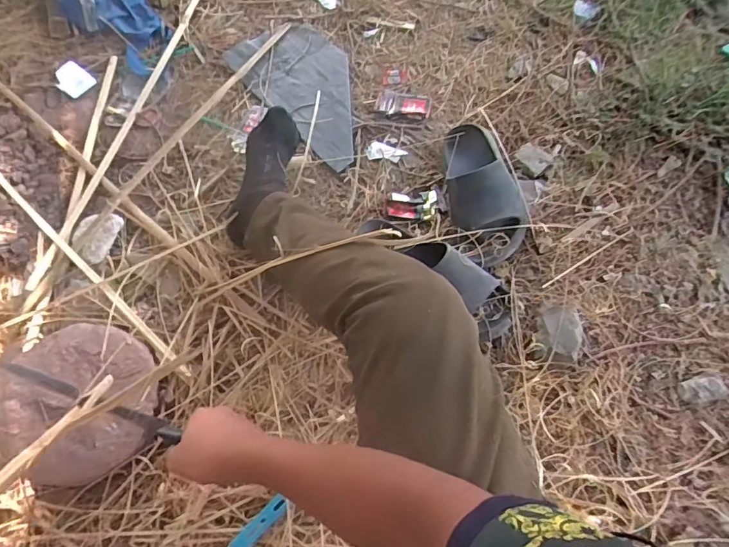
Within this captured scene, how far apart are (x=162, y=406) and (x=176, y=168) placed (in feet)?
1.46

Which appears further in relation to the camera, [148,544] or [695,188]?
[695,188]

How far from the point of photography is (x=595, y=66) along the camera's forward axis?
0.94 meters

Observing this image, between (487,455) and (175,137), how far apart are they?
816mm

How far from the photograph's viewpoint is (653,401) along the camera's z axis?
0.72 m

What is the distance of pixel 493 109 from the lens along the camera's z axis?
3.086 feet

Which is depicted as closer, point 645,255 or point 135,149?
point 645,255

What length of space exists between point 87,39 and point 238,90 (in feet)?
1.23

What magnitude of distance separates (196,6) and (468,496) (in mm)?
1143

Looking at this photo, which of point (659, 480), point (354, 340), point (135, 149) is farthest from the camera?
point (135, 149)

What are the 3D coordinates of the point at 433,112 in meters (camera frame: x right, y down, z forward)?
(0.133, -0.309, 0.957)

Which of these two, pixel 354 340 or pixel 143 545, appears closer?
pixel 354 340

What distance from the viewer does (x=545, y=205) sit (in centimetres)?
84.1

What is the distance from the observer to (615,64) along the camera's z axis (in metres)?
0.92

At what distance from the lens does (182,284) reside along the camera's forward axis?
85.8 centimetres

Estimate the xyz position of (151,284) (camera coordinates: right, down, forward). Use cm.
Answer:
(-36.6, 1.8, 85.4)

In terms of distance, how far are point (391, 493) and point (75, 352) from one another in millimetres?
548

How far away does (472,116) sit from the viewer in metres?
0.94

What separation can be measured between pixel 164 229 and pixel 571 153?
734 millimetres

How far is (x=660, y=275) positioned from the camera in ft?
2.55

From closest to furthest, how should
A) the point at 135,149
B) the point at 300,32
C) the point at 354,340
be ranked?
the point at 354,340 → the point at 135,149 → the point at 300,32

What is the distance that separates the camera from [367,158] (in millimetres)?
933

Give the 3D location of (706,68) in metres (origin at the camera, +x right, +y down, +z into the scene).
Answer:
(0.608, -0.363, 0.883)
